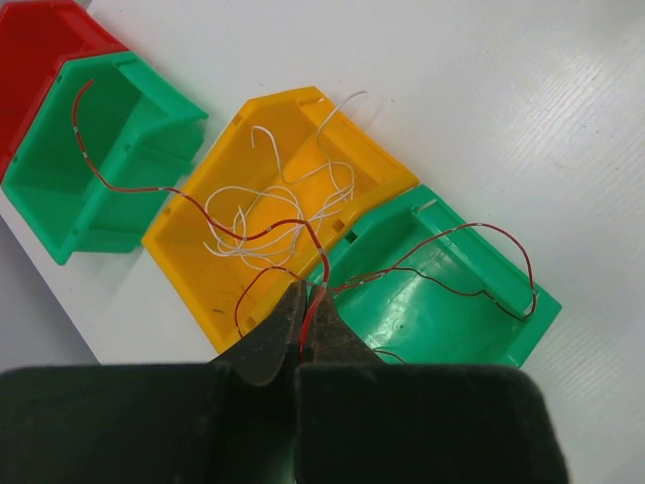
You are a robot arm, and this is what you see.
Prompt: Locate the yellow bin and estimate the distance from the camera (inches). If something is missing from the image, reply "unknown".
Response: (191, 272), 11.9in

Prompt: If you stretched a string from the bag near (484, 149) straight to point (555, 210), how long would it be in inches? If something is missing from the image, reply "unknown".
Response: unknown

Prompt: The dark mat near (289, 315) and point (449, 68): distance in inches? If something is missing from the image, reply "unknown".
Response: unknown

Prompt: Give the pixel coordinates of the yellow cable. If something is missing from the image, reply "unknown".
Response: unknown

